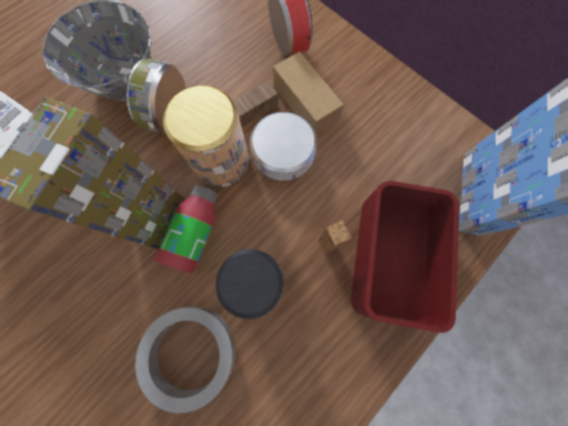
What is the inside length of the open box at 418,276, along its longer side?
140 millimeters.
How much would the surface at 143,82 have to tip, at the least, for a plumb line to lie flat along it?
77 degrees.
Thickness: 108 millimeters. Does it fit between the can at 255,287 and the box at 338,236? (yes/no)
No.
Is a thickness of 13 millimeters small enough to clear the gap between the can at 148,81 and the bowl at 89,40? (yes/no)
No.
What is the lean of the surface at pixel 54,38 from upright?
19 degrees.
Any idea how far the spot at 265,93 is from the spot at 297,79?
46 millimeters.
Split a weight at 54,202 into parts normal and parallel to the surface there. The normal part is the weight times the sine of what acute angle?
0 degrees.
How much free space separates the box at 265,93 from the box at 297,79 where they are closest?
12 millimeters.
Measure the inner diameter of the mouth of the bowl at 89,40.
130 millimeters.
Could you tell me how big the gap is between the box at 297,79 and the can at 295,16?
8 millimeters.
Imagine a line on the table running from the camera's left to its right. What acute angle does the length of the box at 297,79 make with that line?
56 degrees.
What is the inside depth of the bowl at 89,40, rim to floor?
61 millimeters.
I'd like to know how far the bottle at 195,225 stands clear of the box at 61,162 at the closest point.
5 millimeters.
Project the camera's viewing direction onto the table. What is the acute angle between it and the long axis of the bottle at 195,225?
17 degrees.
